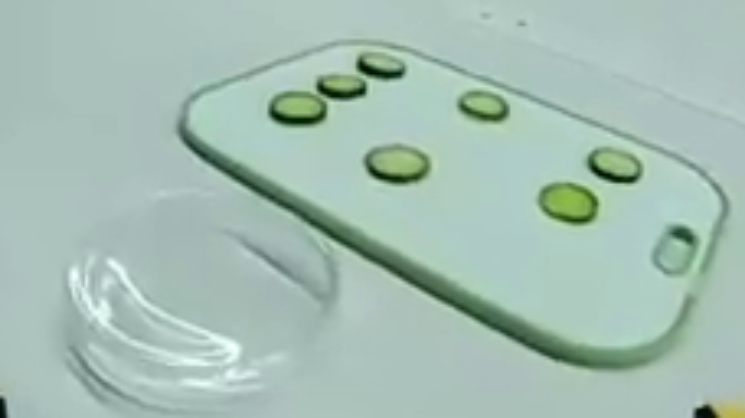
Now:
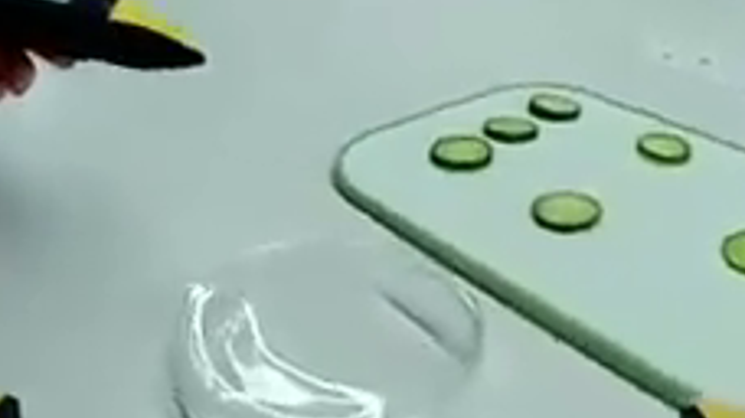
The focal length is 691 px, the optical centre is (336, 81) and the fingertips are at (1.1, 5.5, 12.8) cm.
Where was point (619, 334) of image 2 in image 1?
[455, 275]
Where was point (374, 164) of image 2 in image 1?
[217, 118]
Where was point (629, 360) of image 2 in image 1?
[471, 299]
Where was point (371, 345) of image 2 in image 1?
[237, 288]
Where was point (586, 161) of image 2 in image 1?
[412, 117]
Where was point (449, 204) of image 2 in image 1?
[287, 154]
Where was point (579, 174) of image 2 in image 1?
[407, 129]
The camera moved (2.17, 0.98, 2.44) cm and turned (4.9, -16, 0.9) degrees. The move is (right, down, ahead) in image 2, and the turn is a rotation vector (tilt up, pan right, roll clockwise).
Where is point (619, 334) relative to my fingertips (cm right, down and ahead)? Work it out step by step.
In image 1: (455, 275)
Lens distortion: too large to triangulate
Depth ~ 22.8 cm
Right of the camera ~ 10.5 cm
Down from the camera ~ 9.4 cm
From the fingertips = (right, down, depth) - fingertips = (10.5, 9.4, 22.8) - (1.1, 5.5, 12.8) = (9.4, 3.9, 10.0) cm
Would closing now pinch that exact spot? no
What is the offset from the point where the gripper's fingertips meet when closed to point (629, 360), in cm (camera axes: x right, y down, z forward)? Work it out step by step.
In image 1: (471, 299)
Lens distortion: too large to triangulate
Depth ~ 21.7 cm
Right of the camera ~ 10.5 cm
Down from the camera ~ 10.0 cm
From the fingertips = (right, down, depth) - fingertips = (10.5, 10.0, 21.7) - (1.1, 5.5, 12.8) = (9.4, 4.5, 8.9) cm
Would closing now pinch that exact spot? no
